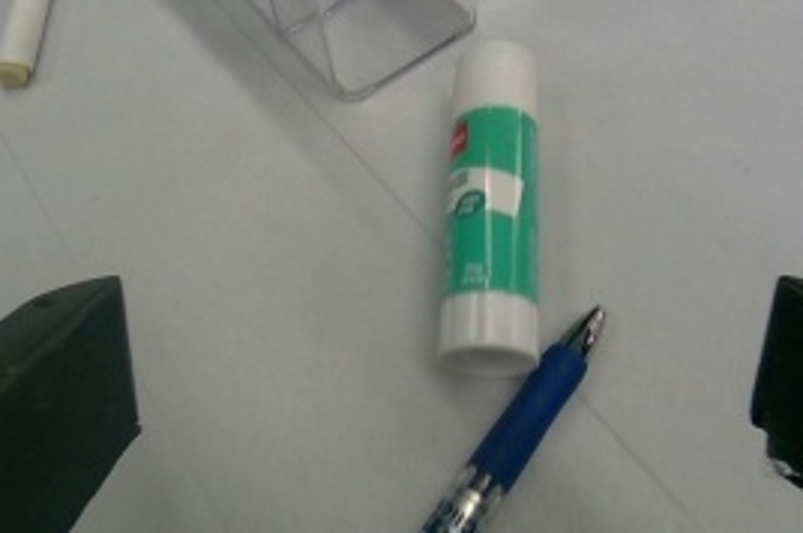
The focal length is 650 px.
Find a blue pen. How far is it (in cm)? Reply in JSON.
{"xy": [504, 450], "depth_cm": 15.5}
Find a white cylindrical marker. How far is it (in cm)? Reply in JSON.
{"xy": [486, 345], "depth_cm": 15.3}
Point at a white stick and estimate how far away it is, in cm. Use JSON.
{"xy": [28, 13], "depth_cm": 24.2}
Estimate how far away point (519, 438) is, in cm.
15.6
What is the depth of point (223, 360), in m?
0.184
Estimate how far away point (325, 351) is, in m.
0.182
